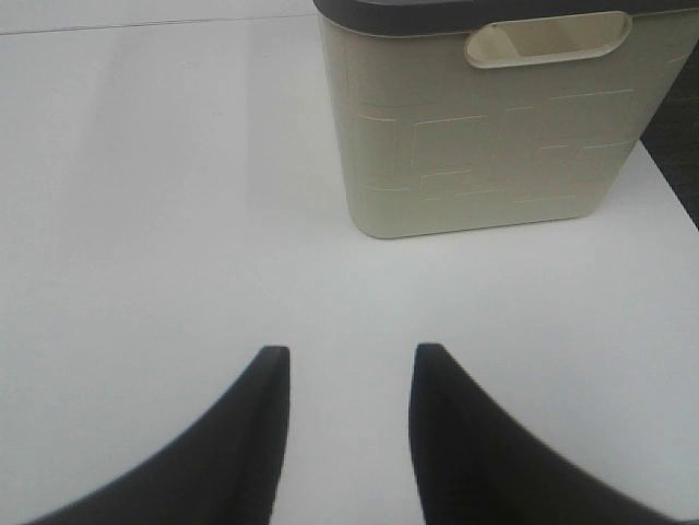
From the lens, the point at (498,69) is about 30.9 cm away.
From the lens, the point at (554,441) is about 34.4 cm away.
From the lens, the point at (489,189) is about 40.2 cm away.
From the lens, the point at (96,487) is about 33.0 cm away.
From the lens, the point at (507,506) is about 6.3 cm away.
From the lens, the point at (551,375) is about 37.1 cm away.
